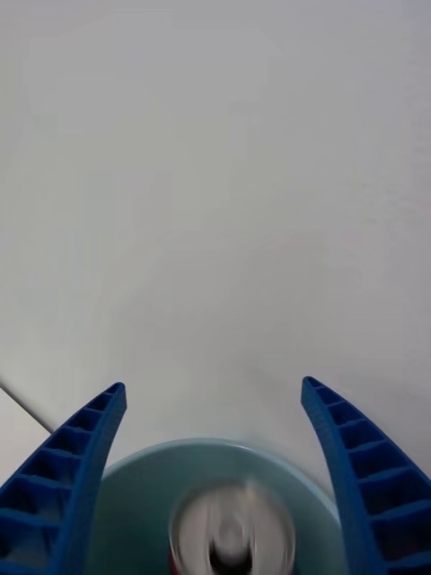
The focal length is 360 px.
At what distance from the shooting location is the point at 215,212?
0.633 feet

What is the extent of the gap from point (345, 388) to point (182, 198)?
0.136 metres

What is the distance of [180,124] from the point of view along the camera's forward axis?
0.620 feet

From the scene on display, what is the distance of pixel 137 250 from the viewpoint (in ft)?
0.802

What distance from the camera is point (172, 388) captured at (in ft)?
0.907

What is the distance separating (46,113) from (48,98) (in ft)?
0.037

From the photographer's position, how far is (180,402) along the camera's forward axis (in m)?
0.275

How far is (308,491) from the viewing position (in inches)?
7.88

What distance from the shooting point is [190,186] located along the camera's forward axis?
19.7 centimetres

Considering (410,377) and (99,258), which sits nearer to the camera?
(410,377)

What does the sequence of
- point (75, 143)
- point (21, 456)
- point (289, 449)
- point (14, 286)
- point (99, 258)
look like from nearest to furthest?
point (289, 449)
point (75, 143)
point (99, 258)
point (14, 286)
point (21, 456)

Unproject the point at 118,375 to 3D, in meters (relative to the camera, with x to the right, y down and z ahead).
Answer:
(-0.086, 0.079, 0.328)

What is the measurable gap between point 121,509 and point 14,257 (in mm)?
291

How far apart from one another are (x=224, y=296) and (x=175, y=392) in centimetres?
10.7

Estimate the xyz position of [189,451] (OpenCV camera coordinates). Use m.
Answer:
(-0.014, 0.105, 0.229)

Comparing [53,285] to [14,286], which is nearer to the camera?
[53,285]

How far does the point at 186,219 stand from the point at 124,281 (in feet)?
0.285

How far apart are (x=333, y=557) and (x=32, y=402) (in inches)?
18.89

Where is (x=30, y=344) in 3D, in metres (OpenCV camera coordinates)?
(-0.232, 0.070, 0.450)

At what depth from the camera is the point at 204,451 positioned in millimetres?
229

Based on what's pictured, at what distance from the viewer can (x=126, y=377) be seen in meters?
0.319

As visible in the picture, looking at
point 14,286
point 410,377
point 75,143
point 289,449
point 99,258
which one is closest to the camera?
point 410,377

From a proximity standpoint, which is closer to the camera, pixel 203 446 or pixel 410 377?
pixel 410 377
